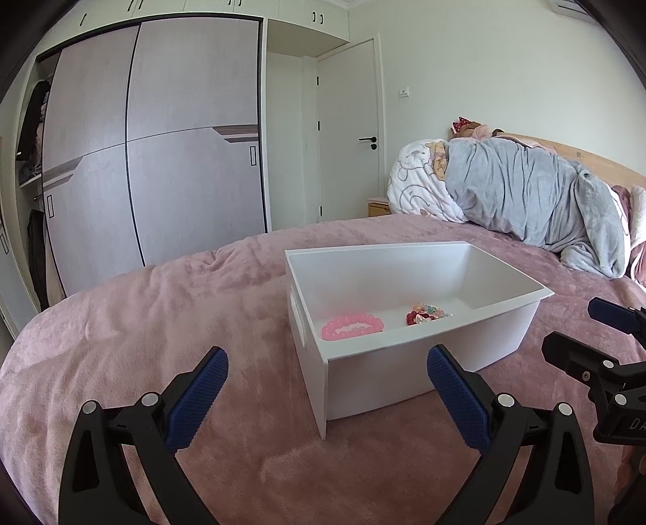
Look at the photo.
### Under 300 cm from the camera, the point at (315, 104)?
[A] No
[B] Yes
B

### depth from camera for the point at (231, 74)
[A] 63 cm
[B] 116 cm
B

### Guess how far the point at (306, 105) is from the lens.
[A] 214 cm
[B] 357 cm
A

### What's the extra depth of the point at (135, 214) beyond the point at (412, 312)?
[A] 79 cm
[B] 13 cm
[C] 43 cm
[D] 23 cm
A

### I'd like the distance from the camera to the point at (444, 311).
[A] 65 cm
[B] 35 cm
B

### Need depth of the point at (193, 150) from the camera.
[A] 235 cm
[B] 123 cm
B

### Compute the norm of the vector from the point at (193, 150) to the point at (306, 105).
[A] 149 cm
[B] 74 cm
A

